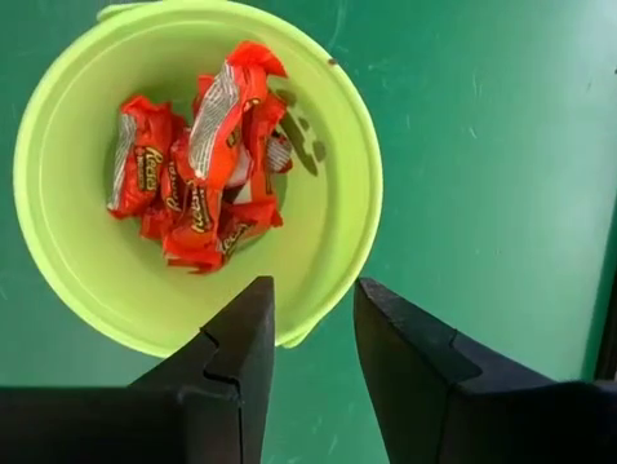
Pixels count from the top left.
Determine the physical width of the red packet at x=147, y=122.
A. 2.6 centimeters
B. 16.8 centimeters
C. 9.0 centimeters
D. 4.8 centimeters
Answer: A
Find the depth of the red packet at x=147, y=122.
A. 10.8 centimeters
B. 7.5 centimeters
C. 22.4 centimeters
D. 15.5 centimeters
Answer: C
